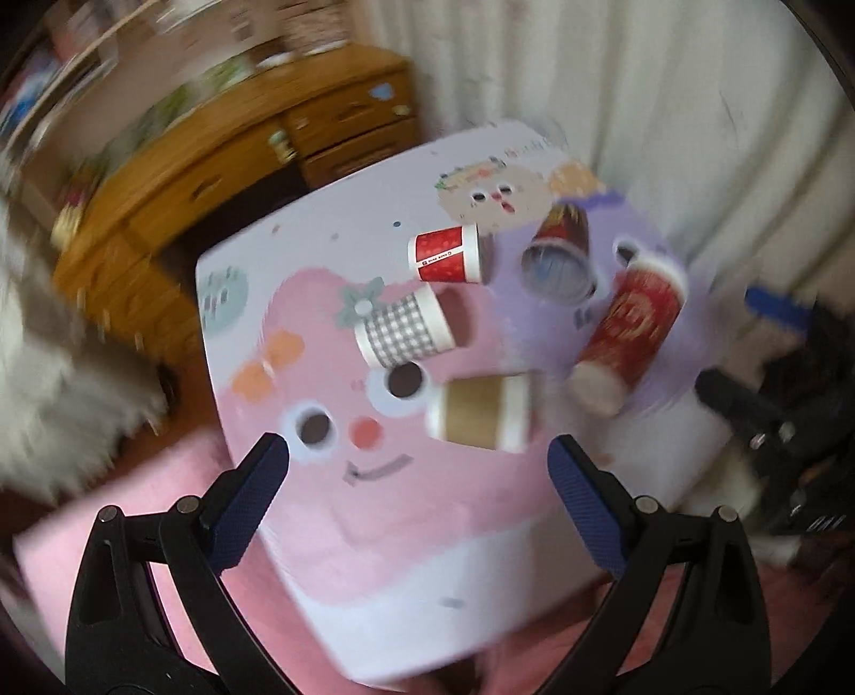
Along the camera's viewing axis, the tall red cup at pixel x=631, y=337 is 264 millimeters out.
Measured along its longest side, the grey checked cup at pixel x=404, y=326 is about 89 millimeters.
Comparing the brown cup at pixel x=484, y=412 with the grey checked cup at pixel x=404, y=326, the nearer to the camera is the brown cup.
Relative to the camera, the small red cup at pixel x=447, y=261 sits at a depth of 348 millimeters.
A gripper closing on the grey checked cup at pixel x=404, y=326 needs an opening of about 60 millimeters.
